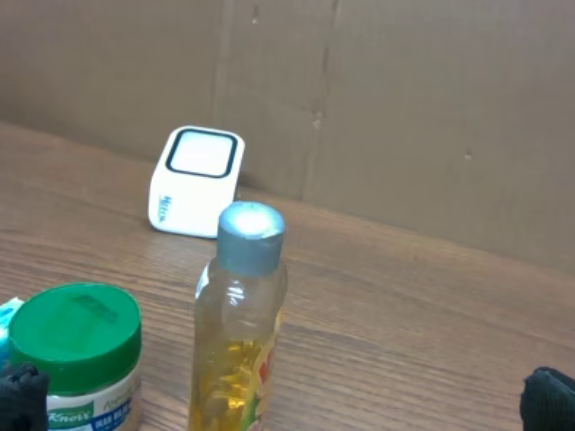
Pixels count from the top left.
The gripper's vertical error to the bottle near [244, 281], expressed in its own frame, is 46 millimetres down.
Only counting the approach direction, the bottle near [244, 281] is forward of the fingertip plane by 113 millimetres.
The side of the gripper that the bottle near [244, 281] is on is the left.
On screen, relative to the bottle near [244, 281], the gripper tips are lower.
